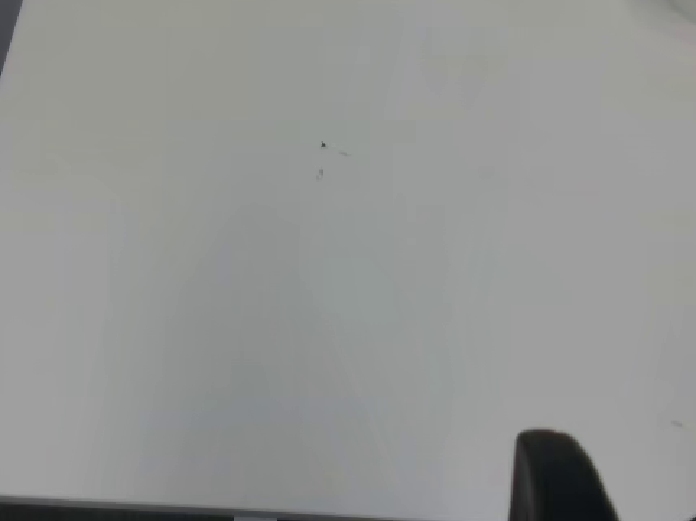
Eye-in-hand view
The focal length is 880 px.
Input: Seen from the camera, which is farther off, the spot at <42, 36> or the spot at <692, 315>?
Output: Ranking the spot at <42, 36> and the spot at <692, 315> by depth, the farther comes out as the spot at <42, 36>.
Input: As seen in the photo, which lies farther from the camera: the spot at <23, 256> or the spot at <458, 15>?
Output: Between the spot at <458, 15> and the spot at <23, 256>, the one that lies farther from the camera is the spot at <458, 15>.
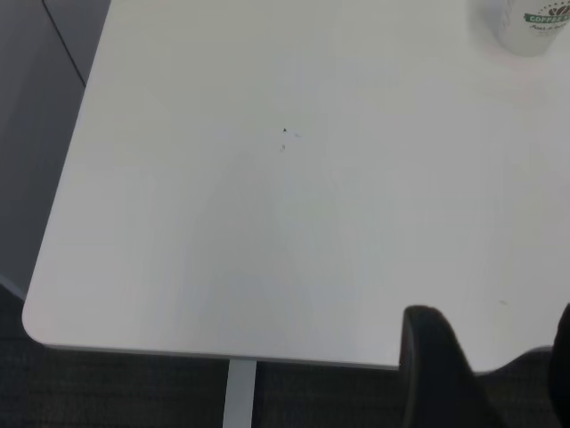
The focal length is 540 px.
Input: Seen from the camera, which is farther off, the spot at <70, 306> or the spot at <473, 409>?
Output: Ranking the spot at <70, 306> and the spot at <473, 409> by depth, the farther comes out as the spot at <70, 306>.
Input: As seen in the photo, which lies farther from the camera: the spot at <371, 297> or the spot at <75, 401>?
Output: Between the spot at <75, 401> and the spot at <371, 297>, the one that lies farther from the camera is the spot at <75, 401>.
